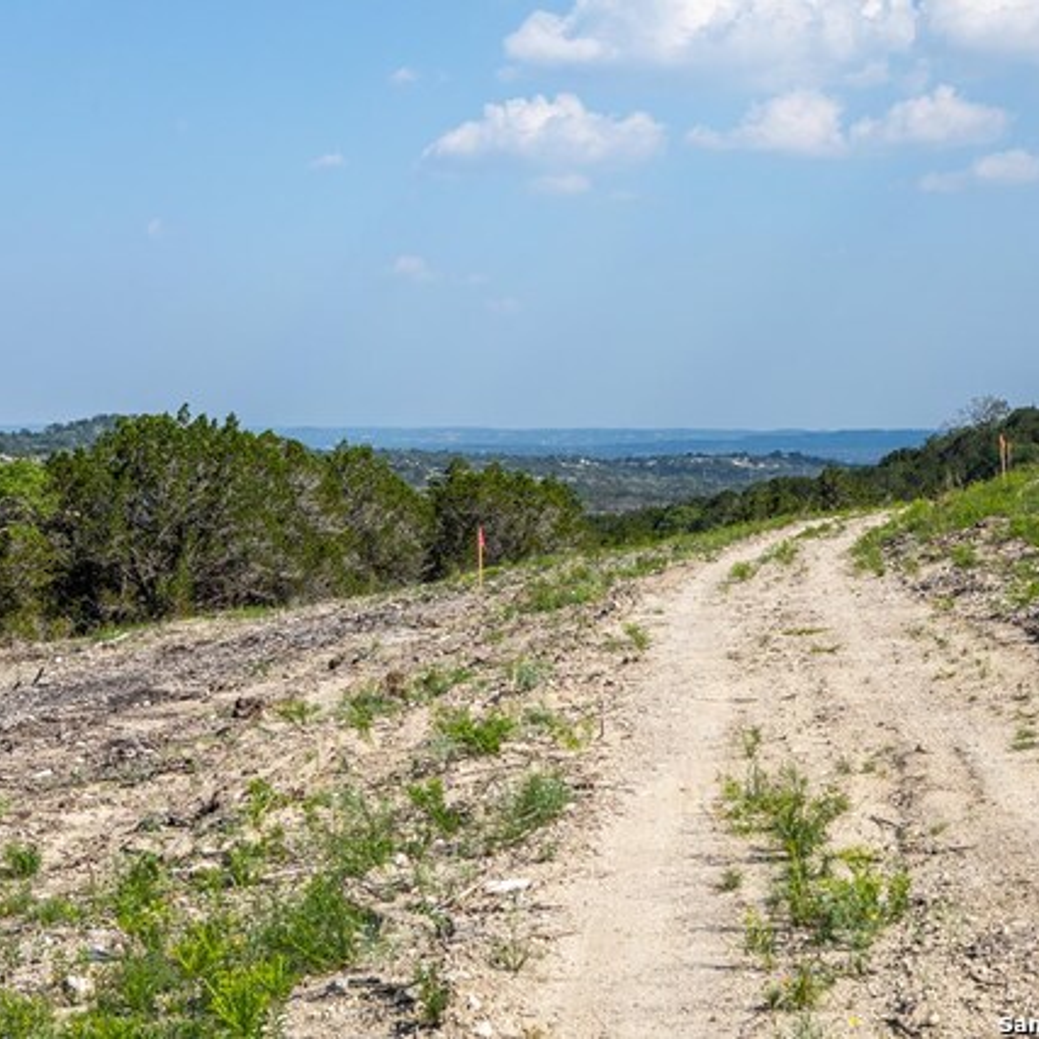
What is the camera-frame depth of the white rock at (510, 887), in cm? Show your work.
Edge pixels: (483, 889), (532, 882)
Physical span parallel to the image plane ≈ 30.2 cm
Span in the image = √((532 - 483)² + (889 - 882)²) = 49 px
Focal length ≈ 1340 px
Distance = focal length × physical span / span in the image = 1340 × 30.2 / 49 = 825.9 cm
